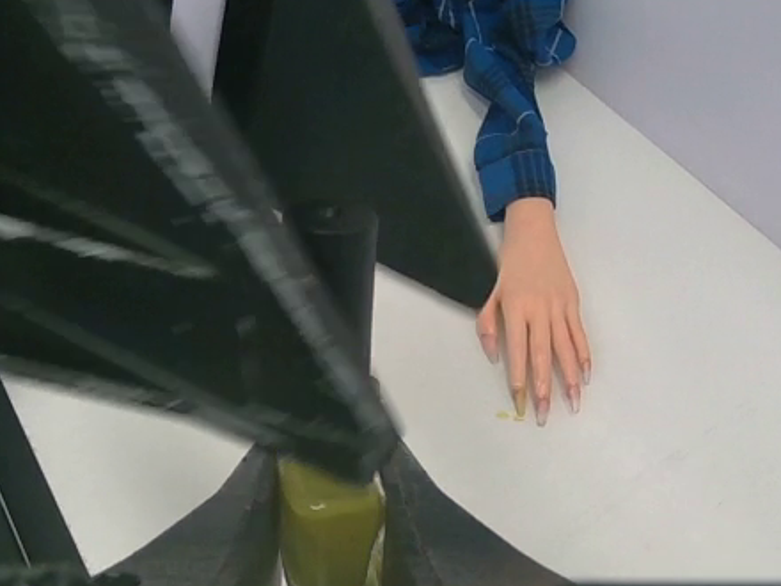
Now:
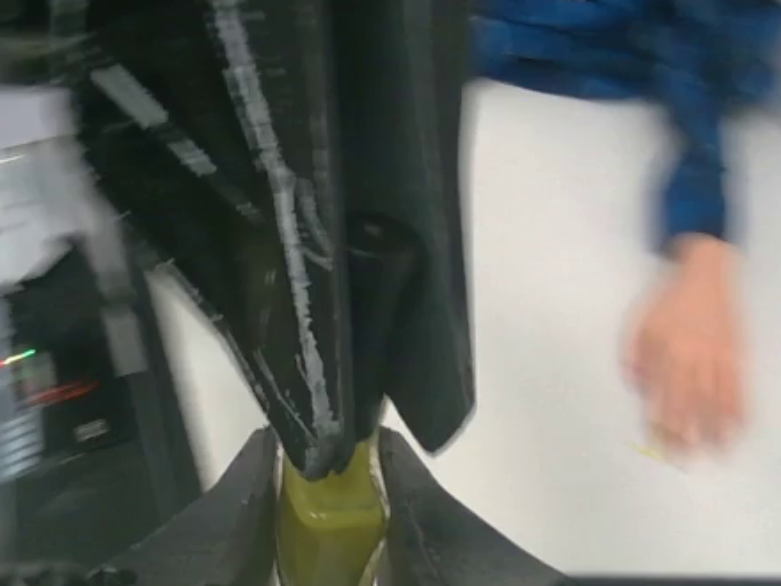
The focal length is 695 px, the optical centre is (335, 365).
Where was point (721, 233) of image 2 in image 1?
[546, 194]
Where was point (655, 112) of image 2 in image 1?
[475, 85]
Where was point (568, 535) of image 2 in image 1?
hidden
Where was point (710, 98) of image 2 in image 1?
[520, 65]
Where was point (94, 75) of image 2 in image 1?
moved
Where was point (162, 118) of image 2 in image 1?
moved
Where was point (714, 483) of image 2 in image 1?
[571, 433]
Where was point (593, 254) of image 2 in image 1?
hidden
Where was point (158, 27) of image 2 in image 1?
moved
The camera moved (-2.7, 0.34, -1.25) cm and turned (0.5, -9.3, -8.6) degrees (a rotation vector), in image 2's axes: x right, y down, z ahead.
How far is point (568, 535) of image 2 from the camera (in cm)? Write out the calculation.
Same point in image 1: hidden, so can't triangulate
Depth ≈ 53.8 cm
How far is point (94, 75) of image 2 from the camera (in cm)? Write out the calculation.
Same point in image 1: it moved, so can't triangulate
Depth ≈ 12.0 cm
